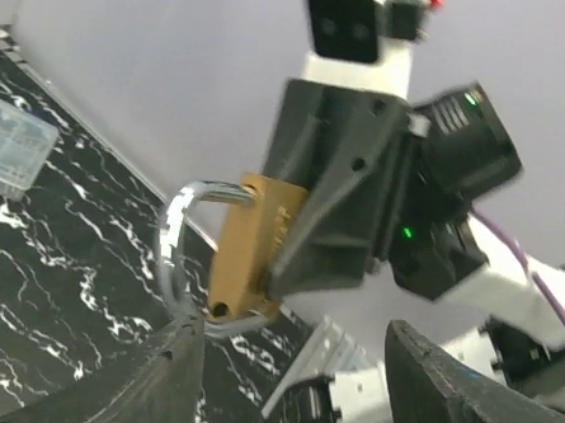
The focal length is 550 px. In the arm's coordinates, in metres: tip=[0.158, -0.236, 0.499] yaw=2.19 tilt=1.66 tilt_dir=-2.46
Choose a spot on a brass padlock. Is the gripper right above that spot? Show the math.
Brass padlock: at (259, 221)
Where the gripper would land: below the image
Gap right in the image ≈ 0.004 m
Gap up in the image ≈ 0.075 m
Image right, in the arm's axes = (cos(yaw), sin(yaw)) = (cos(2.19), sin(2.19)) = (-0.580, 0.814)
Image up, in the arm's axes = (-sin(yaw), cos(yaw)) = (-0.814, -0.580)
Move = gap right × image right + gap up × image up = 0.004 × (-0.580, 0.814) + 0.075 × (-0.814, -0.580) = (-0.063, -0.040) m
Goal = tip + move = (0.158, -0.236) + (-0.063, -0.040) = (0.095, -0.276) m
Length of the move = √((-0.063)² + (-0.040)²) = 0.075 m
Lined up (within 0.02 m)? 0.075 ≥ 0.02, so no
